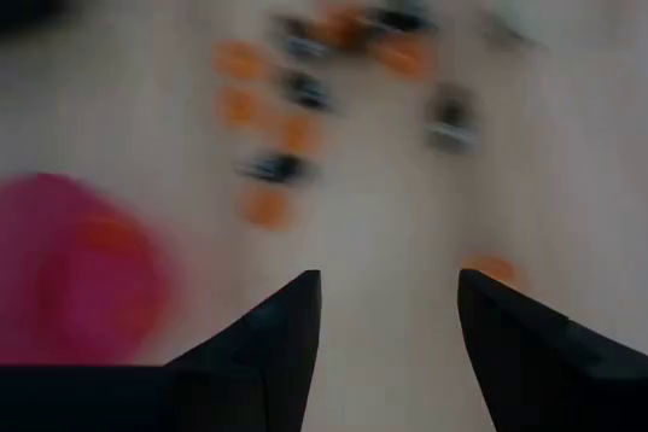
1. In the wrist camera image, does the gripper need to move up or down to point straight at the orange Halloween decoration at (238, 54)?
up
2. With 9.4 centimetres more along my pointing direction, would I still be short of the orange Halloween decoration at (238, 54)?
yes
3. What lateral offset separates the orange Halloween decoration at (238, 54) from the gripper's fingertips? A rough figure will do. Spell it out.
eight centimetres to the left
